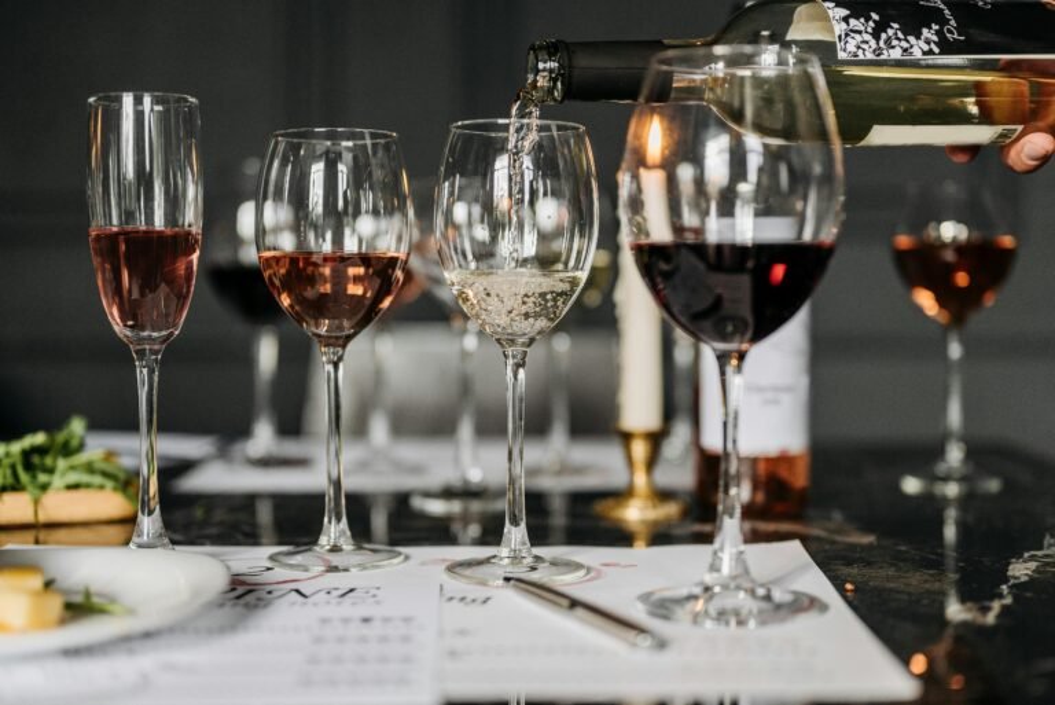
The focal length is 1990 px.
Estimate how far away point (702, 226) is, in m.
0.841
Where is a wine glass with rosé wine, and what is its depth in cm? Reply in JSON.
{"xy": [335, 281], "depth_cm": 95.7}
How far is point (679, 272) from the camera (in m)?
0.858
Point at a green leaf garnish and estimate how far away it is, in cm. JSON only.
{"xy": [95, 605], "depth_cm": 81.6}
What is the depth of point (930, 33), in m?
1.050
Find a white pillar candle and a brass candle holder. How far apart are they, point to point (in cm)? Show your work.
White pillar candle: at (642, 305), depth ≈ 116.2 cm
Brass candle holder: at (640, 485), depth ≈ 113.3 cm
Offset across the image ≈ 10.3 cm
Depth offset = 116.2 - 113.3 = 2.9 cm
Straight-line distance = √(offset across the image² + depth offset²) = √(10.3² + 2.9²) = 10.7 cm
